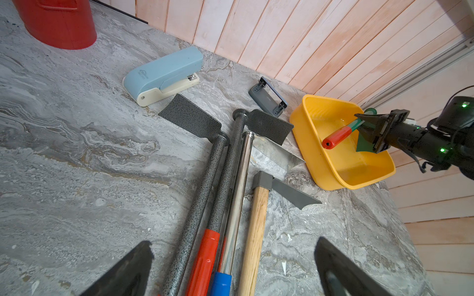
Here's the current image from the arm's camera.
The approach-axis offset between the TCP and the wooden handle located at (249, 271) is 0.080 m.
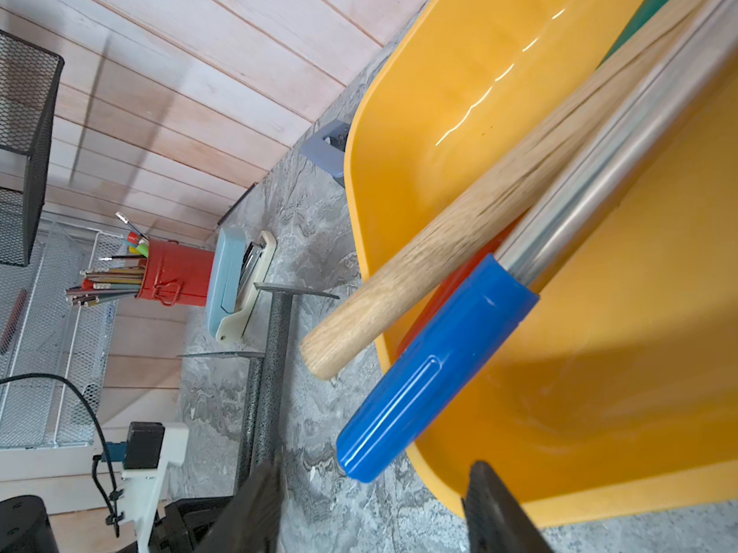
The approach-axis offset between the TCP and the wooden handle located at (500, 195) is 0.090 m.
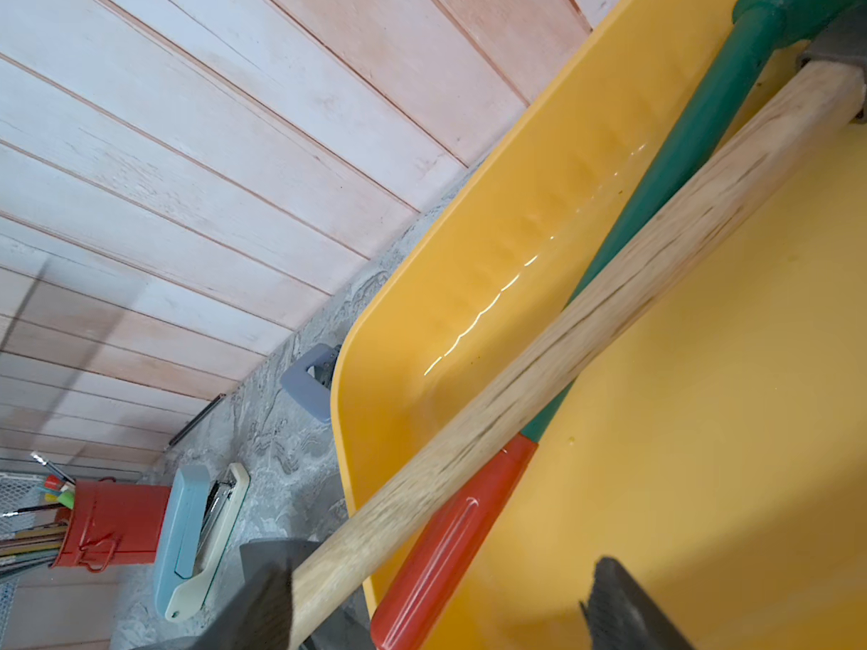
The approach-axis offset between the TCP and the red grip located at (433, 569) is 0.083 m.
